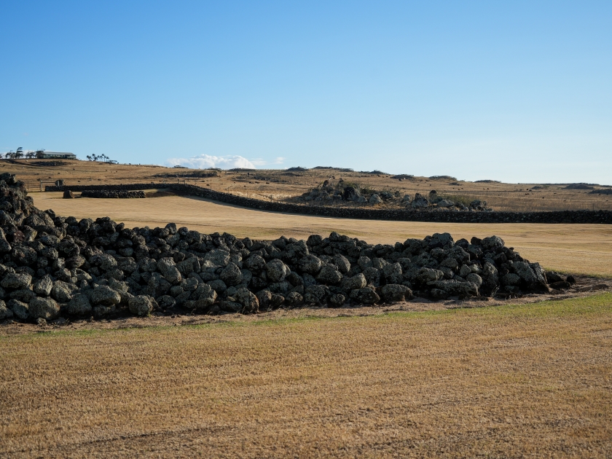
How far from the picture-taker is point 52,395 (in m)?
7.70

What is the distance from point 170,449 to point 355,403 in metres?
2.50

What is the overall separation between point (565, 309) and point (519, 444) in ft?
25.4

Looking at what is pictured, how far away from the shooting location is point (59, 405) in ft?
24.3

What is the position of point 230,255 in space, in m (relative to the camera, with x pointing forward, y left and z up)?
(15.00, 2.05, -0.70)

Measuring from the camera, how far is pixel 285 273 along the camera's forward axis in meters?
14.5

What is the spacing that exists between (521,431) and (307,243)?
1098cm

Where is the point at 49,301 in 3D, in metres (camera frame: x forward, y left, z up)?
(11.74, 5.44, -1.52)

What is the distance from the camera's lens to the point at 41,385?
8039 mm

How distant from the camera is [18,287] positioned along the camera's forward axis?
1225 centimetres

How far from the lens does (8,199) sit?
16.3 meters

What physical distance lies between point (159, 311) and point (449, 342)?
6.49 meters

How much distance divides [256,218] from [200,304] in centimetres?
3064

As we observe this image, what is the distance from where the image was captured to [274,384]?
8148 millimetres

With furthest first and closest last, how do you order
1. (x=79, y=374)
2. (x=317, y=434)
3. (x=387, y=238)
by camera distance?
(x=387, y=238) → (x=79, y=374) → (x=317, y=434)

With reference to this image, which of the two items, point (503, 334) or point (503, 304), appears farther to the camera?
point (503, 304)

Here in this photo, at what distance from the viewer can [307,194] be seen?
62656 mm

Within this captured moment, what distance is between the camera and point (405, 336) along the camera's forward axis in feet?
35.1

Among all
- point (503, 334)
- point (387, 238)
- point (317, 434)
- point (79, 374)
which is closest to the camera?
point (317, 434)

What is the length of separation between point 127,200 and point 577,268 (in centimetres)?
4216

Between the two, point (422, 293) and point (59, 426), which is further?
point (422, 293)

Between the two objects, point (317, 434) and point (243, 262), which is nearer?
point (317, 434)

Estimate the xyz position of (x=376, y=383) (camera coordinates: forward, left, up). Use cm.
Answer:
(816, -104, -227)
